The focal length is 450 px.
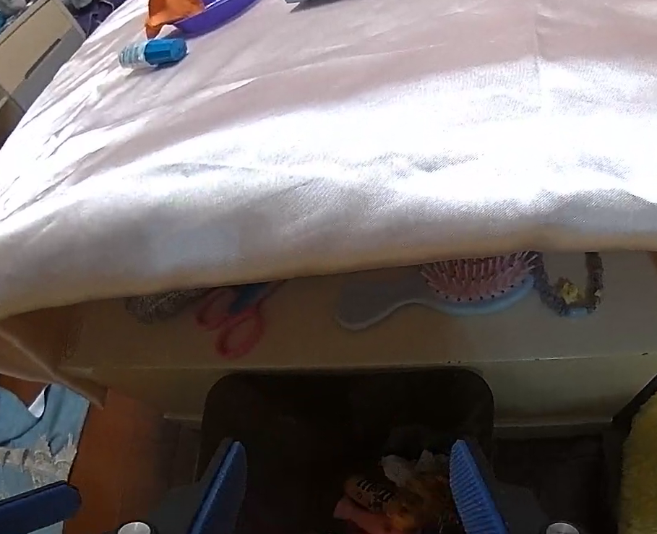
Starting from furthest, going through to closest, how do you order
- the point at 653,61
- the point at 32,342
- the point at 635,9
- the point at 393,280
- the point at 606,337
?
the point at 32,342 > the point at 393,280 > the point at 606,337 > the point at 635,9 > the point at 653,61

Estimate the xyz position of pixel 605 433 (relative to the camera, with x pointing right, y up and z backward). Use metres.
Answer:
(0.283, -0.159, -0.365)

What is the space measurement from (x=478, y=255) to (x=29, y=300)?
0.218 m

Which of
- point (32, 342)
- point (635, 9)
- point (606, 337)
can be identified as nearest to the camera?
point (635, 9)

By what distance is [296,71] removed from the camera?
18.2cm

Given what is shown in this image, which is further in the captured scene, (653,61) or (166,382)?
(166,382)

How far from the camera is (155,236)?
0.531ft

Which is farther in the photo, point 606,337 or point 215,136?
point 606,337

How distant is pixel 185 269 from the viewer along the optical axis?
6.28 inches

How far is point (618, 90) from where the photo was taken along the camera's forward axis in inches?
4.63

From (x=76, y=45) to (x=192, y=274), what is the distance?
1873 mm

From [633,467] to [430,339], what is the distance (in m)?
0.226

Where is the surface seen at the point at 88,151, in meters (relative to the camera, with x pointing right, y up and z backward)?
(-0.134, 0.070, -0.220)

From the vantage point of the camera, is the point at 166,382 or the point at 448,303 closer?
the point at 448,303

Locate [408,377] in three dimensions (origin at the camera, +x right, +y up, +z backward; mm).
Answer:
(50, -68, -267)

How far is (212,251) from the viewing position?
153 mm

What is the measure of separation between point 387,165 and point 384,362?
161 millimetres

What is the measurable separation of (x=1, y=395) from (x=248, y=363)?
80.6cm

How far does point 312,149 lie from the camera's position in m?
0.145

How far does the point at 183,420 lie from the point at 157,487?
0.375ft

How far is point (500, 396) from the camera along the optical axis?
11.71 inches

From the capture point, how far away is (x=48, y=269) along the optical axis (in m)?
0.187

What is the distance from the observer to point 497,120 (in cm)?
12.5
